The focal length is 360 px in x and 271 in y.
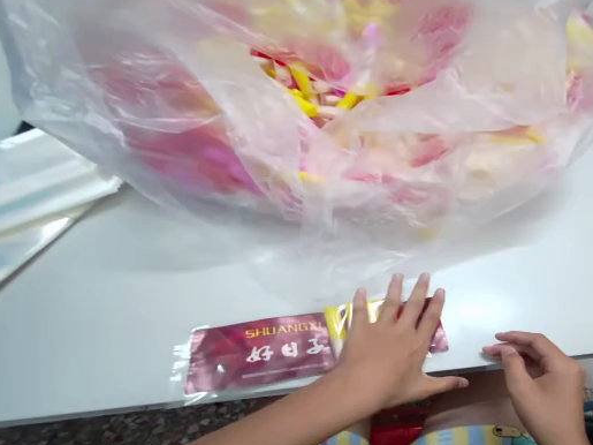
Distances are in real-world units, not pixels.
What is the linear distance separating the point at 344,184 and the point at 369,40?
0.29 meters

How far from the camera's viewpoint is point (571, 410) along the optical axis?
192 mm

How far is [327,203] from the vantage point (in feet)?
1.09

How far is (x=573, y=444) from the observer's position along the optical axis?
7.09 inches

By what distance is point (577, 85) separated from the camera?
0.33m

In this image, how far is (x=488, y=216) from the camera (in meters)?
0.34

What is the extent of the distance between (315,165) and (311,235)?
77 mm

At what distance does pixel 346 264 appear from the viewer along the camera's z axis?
34.7 cm

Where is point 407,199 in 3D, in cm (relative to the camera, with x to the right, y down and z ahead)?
(10.2, -3.3, 34.9)

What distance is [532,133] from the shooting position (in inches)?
12.75

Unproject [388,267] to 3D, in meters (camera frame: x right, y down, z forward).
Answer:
(0.087, 0.057, 0.361)

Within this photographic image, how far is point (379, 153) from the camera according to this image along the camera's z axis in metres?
0.36

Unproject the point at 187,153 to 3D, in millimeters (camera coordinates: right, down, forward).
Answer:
(-86, -76, 398)

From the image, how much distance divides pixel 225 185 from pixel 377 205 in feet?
0.50

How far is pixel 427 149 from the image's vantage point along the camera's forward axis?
0.37 m
